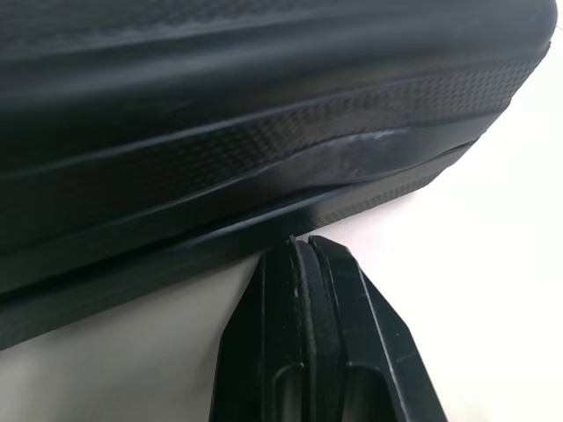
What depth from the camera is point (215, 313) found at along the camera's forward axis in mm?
88

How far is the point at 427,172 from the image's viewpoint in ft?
0.315

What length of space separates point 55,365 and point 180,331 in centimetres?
2.9

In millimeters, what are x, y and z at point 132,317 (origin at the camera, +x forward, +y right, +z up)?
(85, -37, -26)

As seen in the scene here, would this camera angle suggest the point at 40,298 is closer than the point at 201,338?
Yes

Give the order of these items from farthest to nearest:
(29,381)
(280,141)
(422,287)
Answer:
(422,287) > (29,381) > (280,141)

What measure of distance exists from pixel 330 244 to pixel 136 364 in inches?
2.12

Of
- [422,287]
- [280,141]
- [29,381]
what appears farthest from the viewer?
[422,287]

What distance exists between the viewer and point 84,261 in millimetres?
61

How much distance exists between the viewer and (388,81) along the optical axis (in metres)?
0.056

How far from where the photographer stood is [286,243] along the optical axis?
3.03 inches

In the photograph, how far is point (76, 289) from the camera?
0.211ft

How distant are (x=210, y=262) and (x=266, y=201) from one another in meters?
0.021

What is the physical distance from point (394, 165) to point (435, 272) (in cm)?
4.2

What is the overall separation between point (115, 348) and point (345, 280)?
0.058m

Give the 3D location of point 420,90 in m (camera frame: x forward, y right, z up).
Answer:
(0.060, 0.024, 0.021)

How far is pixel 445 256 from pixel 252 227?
0.064 metres

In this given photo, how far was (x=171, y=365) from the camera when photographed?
0.082m

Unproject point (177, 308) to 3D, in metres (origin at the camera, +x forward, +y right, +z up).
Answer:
(0.088, -0.027, -0.025)

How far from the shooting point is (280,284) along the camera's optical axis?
2.63 inches

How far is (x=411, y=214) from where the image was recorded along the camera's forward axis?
0.108 meters

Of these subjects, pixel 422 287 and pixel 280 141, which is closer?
pixel 280 141

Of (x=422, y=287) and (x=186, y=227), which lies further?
(x=422, y=287)
